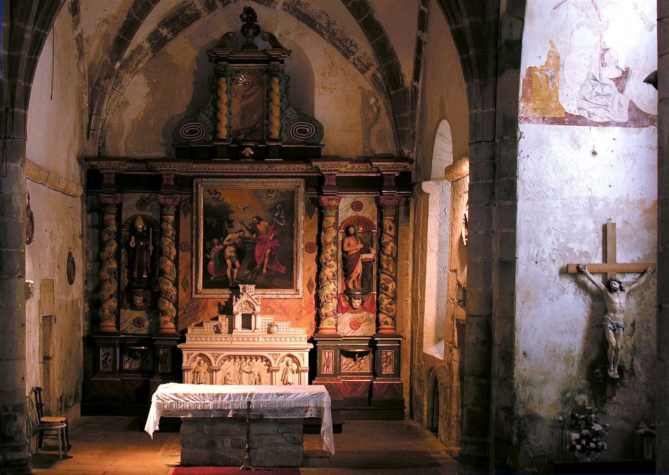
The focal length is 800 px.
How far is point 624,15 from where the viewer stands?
360 inches

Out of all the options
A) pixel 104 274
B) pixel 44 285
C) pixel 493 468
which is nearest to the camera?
pixel 493 468

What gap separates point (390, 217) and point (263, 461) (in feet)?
16.7

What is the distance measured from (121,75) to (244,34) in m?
2.19

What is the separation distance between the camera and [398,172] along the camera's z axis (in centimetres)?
1333

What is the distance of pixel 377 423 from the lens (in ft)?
42.5

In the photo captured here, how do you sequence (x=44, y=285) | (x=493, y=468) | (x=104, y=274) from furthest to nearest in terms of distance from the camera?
(x=104, y=274), (x=44, y=285), (x=493, y=468)

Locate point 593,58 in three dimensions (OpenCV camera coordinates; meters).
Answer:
(2.95, -2.04, 9.15)

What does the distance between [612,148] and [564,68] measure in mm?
1058

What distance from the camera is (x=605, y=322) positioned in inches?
349

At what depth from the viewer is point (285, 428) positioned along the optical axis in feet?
32.7

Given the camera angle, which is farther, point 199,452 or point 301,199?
point 301,199

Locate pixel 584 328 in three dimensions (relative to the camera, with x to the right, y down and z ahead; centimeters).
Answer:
(281, 102, 900)

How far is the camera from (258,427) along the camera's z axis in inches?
392

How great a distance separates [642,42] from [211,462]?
7160mm

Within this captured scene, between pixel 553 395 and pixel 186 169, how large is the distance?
7.19 meters

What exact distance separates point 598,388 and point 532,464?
3.76ft

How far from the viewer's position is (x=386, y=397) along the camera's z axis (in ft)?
43.7

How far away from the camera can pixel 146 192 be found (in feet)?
44.3

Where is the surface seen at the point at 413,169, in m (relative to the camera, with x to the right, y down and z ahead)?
(1.35, -1.16, 13.65)

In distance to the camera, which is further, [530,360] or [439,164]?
[439,164]

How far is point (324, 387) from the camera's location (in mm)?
11648
